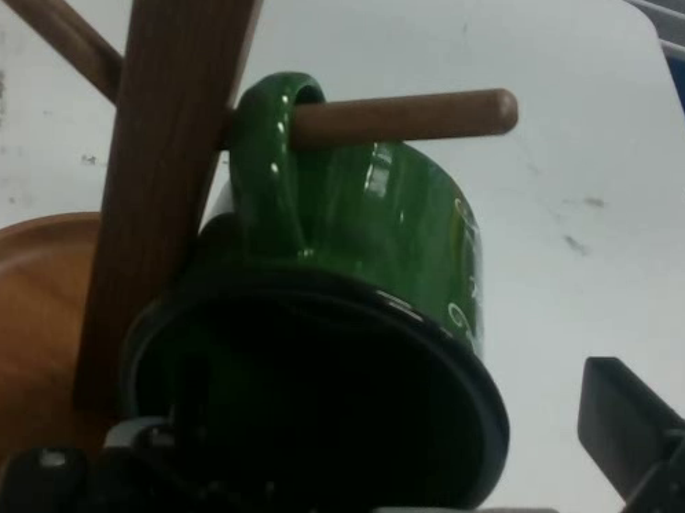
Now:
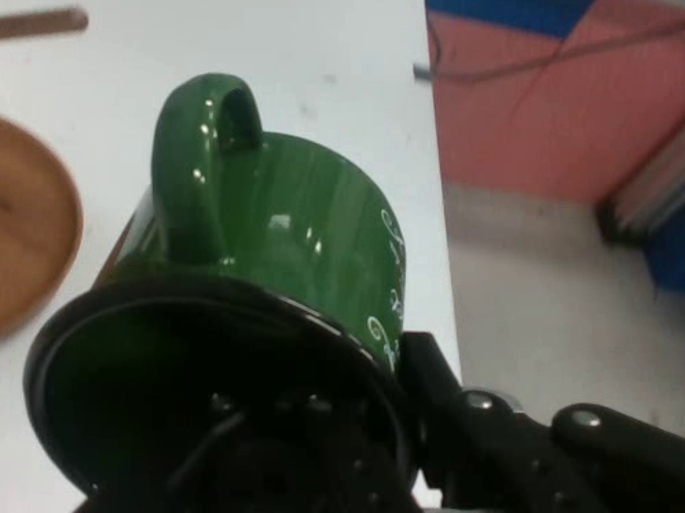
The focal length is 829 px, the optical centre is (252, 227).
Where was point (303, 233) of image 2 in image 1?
moved
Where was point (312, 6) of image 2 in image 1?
[555, 111]
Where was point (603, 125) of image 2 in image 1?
out of view
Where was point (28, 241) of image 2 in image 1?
hidden
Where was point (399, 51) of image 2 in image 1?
[672, 172]
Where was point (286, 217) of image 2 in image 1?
moved
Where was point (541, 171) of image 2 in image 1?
out of view
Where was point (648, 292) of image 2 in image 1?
out of view
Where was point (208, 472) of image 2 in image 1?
moved
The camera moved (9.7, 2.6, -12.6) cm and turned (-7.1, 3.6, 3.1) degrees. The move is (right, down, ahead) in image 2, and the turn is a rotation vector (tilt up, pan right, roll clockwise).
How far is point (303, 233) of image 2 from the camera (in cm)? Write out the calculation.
Match in image 1: it moved, so can't triangulate
Depth by eye ≈ 16.0 cm
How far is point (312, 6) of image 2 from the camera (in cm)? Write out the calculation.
Match in image 1: (555, 111)
Lens distortion: small
With the camera's turn undone = (555, 111) rotated by (7.1, -3.6, -3.1) degrees = (495, -8)
Parallax in x = 495 − 312 = 183 px
Pixels from centre = 495 − 252 = 243 px
Depth = (focal length × move right − pixels from centre × move ahead) / parallax = (829 × 9.7 − 243 × (-12.6)) / 183 = (8041.3 − (-3061.8)) / 183 = 11103.1 / 183 = 60.7 cm
